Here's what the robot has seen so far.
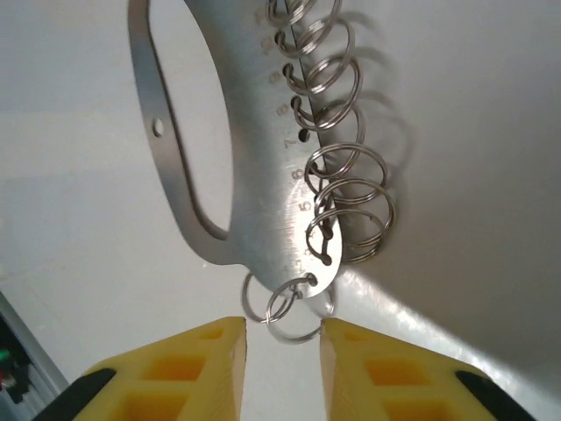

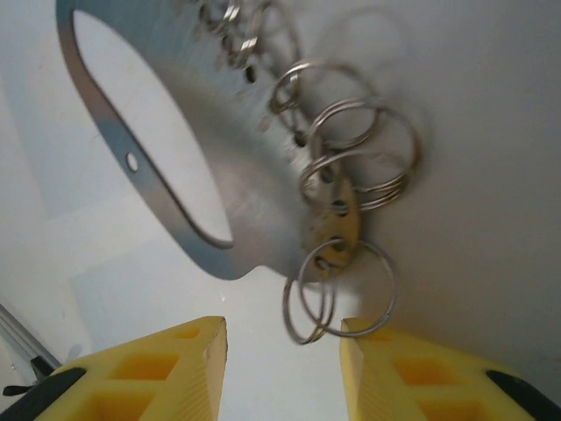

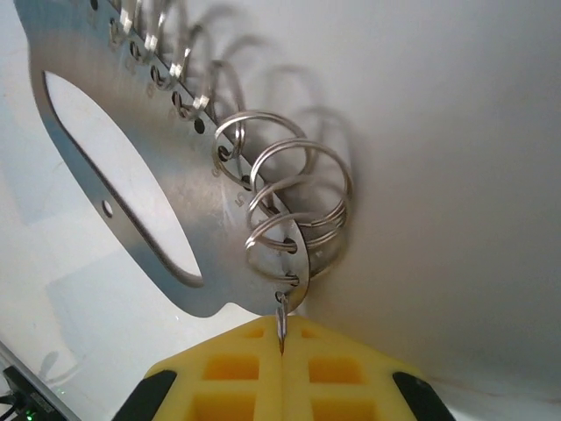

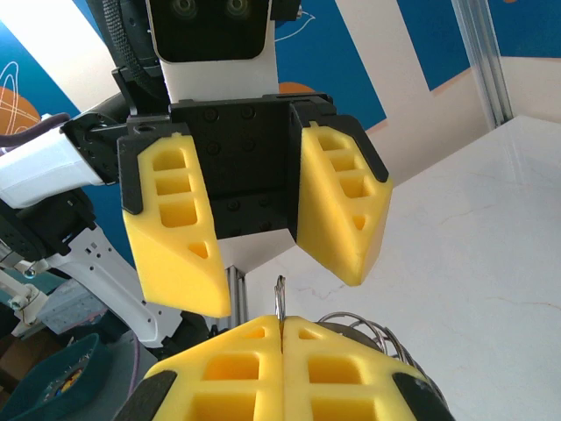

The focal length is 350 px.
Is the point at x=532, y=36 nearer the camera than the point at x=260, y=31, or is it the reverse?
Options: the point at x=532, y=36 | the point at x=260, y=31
the point at x=260, y=31
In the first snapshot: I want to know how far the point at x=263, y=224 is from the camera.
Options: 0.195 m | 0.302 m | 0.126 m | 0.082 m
0.126 m
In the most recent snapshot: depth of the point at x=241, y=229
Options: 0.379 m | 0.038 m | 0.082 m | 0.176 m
0.176 m
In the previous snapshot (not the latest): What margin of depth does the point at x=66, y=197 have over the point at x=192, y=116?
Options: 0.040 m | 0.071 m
0.071 m
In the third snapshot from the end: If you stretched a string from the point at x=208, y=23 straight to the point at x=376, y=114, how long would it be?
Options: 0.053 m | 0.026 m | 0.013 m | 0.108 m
0.053 m
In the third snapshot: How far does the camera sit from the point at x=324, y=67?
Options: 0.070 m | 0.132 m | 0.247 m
0.070 m
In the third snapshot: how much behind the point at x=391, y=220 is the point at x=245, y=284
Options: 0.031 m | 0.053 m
0.031 m
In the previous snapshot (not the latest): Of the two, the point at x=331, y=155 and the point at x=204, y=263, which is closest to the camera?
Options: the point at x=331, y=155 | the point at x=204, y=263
the point at x=331, y=155
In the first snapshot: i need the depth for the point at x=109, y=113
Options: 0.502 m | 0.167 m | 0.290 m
0.167 m
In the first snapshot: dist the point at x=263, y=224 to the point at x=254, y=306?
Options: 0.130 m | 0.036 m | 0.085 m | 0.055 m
0.036 m
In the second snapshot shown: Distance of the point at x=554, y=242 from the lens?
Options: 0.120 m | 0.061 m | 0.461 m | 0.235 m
0.061 m
